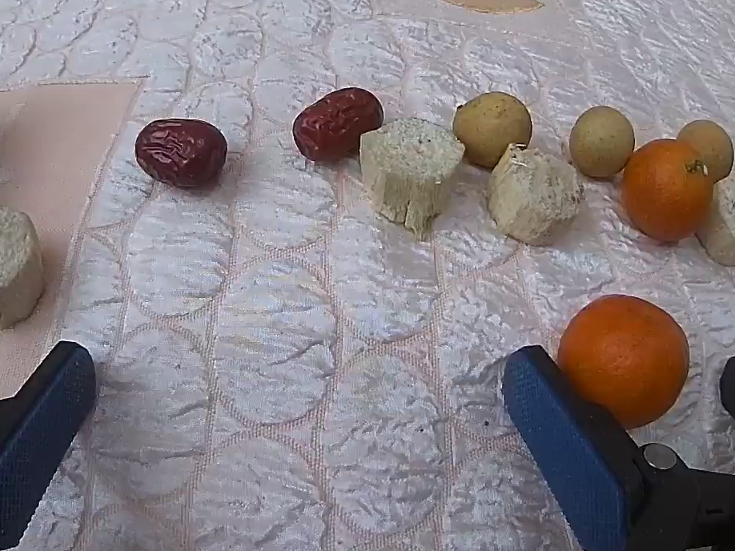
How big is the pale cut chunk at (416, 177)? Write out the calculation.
True size ≈ 2.6 cm
Edges: (360, 157), (450, 190)
Size in pixels = √((450 − 360)² + (190 − 157)²) = 96 px
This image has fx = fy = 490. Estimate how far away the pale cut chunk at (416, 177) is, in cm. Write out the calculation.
Distance from the camera = focal length × true size / size in pixels = 490 × 2.6 / 96 = 13.3 cm
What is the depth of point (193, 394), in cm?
11.0
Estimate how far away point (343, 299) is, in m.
0.125
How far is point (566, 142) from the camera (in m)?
0.157
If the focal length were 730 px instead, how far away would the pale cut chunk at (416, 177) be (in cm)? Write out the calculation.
Distance from the camera = focal length × true size / size in pixels = 730 × 2.6 / 96 = 19.8 cm
